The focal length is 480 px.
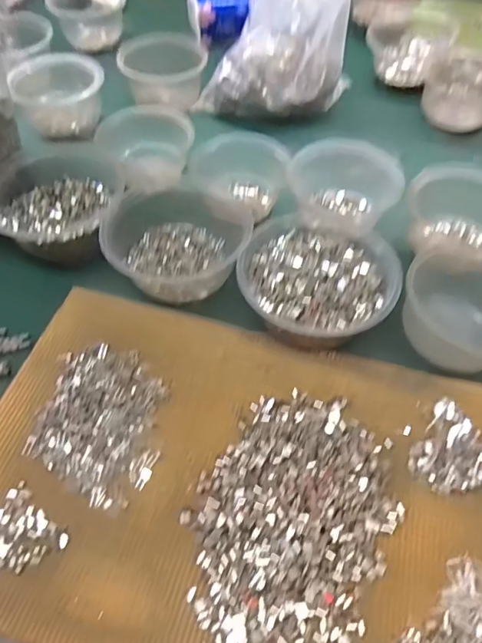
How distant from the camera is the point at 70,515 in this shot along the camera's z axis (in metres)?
0.336

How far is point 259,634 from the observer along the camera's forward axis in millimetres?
295

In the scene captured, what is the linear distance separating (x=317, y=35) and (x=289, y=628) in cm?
56.5

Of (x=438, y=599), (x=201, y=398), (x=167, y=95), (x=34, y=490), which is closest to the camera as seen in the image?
(x=438, y=599)

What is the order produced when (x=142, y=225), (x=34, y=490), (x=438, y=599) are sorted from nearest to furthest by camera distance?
1. (x=438, y=599)
2. (x=34, y=490)
3. (x=142, y=225)

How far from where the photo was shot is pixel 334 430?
1.220 feet

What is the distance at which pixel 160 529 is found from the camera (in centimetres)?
33.4

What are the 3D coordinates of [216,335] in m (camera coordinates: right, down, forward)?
(-0.022, 0.013, 0.438)

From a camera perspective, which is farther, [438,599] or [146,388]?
[146,388]

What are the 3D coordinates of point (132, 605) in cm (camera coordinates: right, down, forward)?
(-6.9, 18.0, 30.6)

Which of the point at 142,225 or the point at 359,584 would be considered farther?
the point at 142,225

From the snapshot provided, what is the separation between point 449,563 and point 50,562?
0.266m

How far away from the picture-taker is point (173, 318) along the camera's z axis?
1.466ft

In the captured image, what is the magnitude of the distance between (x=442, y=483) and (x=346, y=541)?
0.085 metres

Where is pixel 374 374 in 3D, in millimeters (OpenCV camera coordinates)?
(116, 45, 417)

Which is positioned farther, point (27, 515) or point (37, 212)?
point (37, 212)

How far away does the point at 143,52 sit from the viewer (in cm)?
61.5

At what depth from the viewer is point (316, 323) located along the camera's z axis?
0.389 m

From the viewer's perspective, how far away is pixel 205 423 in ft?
1.245

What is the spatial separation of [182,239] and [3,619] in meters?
0.342

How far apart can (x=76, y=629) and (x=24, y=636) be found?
0.103 ft

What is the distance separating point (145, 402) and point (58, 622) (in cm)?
15.5

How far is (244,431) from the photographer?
37.5 centimetres
